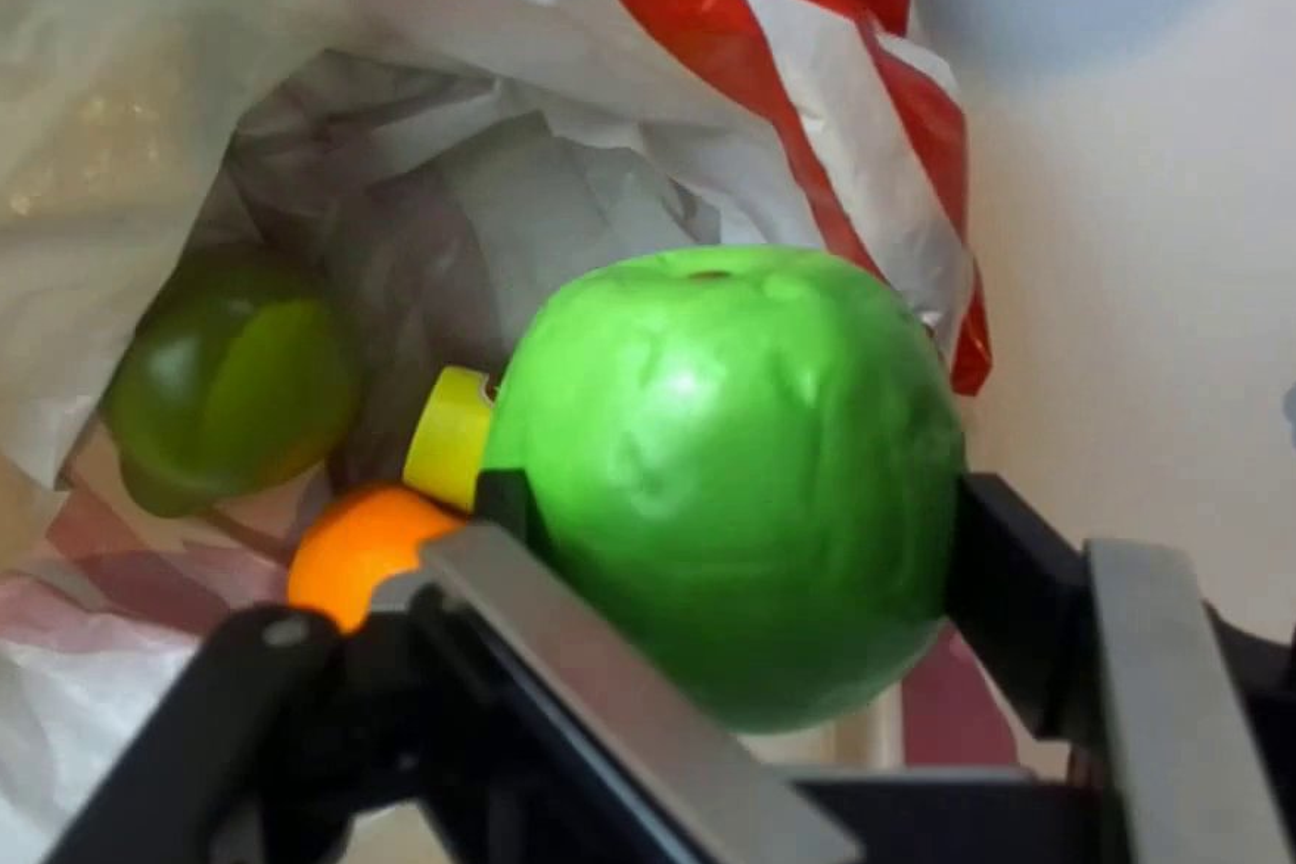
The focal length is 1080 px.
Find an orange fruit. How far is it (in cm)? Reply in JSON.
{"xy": [356, 552], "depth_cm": 29.2}
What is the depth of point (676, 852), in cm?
7.6
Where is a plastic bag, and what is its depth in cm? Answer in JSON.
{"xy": [546, 58], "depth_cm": 22.4}
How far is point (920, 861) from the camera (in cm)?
8.1
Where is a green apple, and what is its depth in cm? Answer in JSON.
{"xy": [232, 400], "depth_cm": 26.0}
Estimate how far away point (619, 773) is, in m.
0.08
